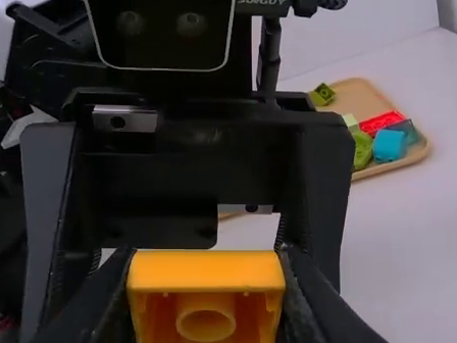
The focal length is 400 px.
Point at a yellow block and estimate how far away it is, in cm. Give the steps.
Position in the image: (202, 303)
Opposite edges: (130, 305), (281, 305)
Apparent size = 281 - 130 = 151 px
Physical size ≈ 3.0 cm
Distance from the camera = focal length · physical size / apparent size = 400 · 3.0 / 151 = 7.9 cm
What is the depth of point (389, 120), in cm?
56.3
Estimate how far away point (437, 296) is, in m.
0.34
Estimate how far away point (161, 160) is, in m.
0.15
